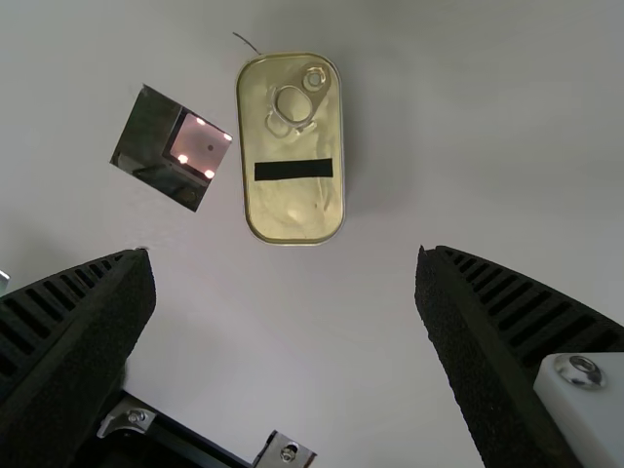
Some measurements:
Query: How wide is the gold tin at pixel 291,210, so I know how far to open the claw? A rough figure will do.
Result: ~5 centimetres
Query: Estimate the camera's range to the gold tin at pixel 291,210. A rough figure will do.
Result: ~20 centimetres
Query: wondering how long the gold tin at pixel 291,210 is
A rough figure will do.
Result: ~10 centimetres
